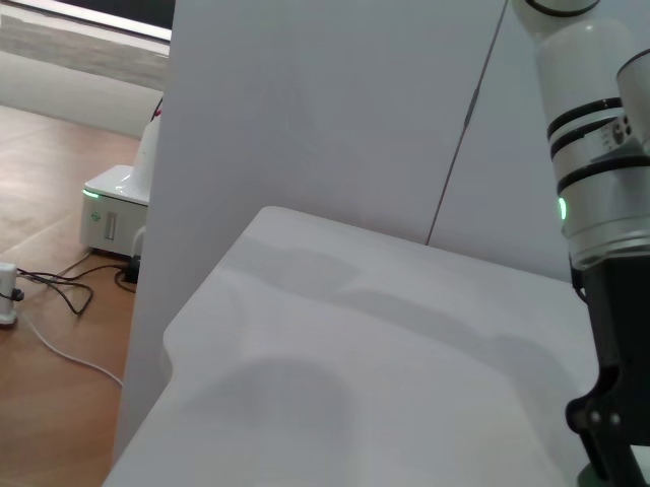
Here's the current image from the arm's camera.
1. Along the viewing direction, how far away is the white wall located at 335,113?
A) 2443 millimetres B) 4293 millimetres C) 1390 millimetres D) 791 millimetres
D
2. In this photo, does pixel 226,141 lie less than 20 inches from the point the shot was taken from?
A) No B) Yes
A
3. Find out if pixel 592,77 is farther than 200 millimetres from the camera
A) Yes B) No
A
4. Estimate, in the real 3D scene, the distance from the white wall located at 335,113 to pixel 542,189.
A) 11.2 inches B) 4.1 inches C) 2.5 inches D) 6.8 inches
A
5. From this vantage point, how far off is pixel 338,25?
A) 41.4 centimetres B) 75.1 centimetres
B
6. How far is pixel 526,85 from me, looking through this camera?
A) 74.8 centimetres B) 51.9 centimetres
A
